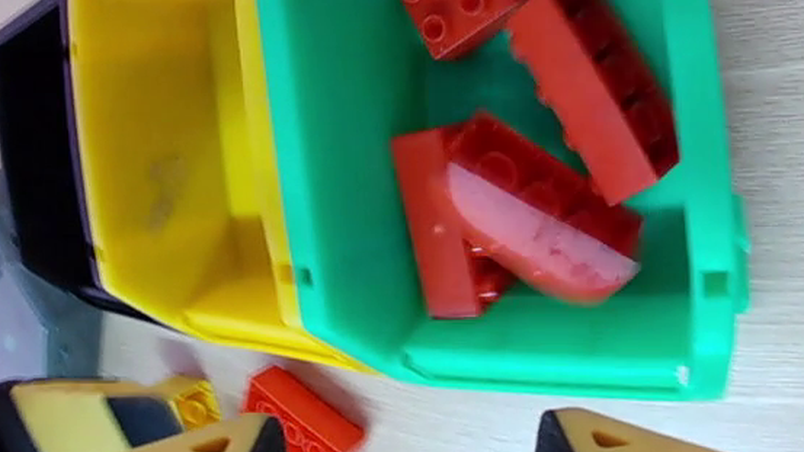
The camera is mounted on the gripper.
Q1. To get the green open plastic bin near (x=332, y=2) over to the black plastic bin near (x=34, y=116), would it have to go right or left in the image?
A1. left

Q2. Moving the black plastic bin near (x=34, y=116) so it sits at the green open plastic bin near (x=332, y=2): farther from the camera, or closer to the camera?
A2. closer

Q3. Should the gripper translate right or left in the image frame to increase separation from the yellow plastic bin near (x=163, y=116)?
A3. right

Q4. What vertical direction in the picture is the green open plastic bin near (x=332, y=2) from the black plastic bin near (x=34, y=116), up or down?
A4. up

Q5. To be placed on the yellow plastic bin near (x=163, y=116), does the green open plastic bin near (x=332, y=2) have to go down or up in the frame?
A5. down

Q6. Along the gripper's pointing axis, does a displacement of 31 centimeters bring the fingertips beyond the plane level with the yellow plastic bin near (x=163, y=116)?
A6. Yes

